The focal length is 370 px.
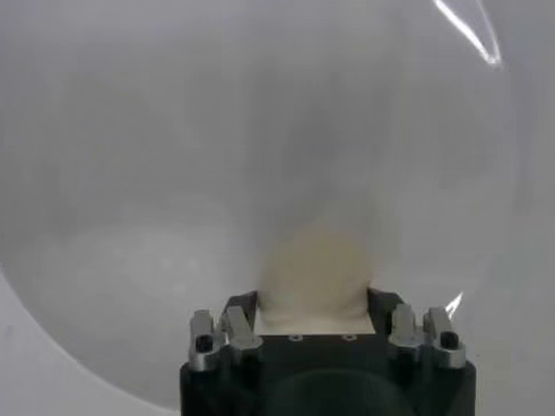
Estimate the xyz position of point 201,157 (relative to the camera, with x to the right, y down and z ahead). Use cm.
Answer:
(-4.4, -3.0, 22.3)

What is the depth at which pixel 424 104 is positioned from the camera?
0.243m

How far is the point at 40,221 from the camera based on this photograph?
210 millimetres

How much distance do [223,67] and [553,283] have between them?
29.5 centimetres

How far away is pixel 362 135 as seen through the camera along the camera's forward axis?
9.42 inches

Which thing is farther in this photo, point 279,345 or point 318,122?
point 318,122

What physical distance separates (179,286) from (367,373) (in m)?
0.132

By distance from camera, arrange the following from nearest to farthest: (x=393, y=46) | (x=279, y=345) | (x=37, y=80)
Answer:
(x=279, y=345) < (x=37, y=80) < (x=393, y=46)

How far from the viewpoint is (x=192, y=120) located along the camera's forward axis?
22.0 cm

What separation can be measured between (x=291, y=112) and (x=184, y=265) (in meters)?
0.113

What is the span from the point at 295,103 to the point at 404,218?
10.6 centimetres

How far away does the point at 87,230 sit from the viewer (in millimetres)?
215

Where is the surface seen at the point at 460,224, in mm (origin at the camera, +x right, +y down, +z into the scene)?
(131, 12, 259)

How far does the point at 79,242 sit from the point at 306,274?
132mm

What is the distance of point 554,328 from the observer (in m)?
0.285

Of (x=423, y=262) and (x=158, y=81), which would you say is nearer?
(x=158, y=81)

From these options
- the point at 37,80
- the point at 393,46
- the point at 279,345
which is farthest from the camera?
the point at 393,46

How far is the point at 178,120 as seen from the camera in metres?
0.219

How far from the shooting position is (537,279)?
27.8 centimetres

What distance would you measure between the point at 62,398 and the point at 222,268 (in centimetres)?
12.2

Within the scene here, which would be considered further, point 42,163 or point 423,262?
point 423,262

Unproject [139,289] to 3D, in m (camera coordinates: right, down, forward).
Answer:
(-0.082, 0.049, 0.225)

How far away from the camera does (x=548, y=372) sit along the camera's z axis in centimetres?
28.6
